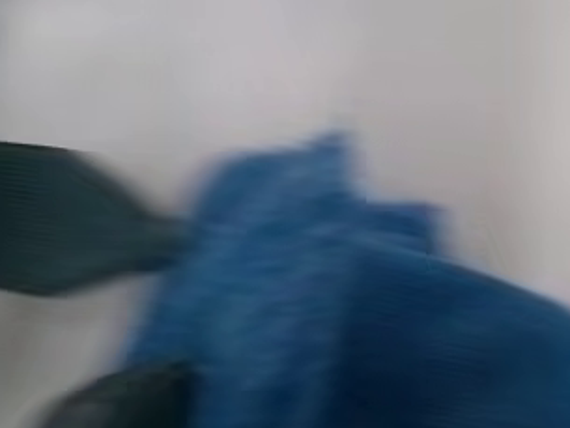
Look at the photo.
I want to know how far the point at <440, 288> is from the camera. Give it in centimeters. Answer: 10.6 centimeters or so.
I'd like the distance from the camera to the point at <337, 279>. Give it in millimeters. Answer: It's 102 millimeters away.
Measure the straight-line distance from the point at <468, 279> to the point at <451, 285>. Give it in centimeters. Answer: About 0.3 centimeters.
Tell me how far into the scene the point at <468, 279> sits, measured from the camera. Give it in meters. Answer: Its depth is about 0.108 meters.
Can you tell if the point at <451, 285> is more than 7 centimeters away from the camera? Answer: Yes.
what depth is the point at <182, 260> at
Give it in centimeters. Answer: It's 14.7 centimeters away.
